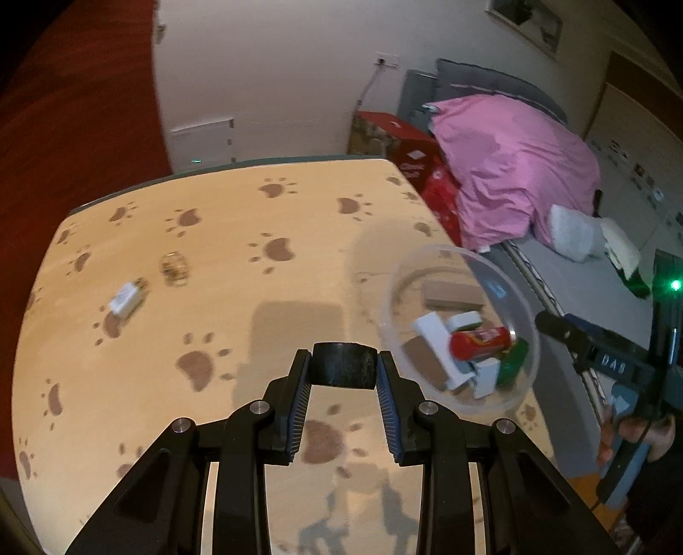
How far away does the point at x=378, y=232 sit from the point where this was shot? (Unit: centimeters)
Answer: 38.2 centimeters
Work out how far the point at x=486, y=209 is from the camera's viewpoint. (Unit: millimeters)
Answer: 1063 millimeters
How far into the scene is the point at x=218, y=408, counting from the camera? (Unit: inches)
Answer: 8.5 inches
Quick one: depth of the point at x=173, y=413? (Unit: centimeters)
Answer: 20.3 centimeters
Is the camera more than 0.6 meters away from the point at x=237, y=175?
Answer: No
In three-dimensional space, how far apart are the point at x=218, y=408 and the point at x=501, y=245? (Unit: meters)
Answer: 1.251 meters
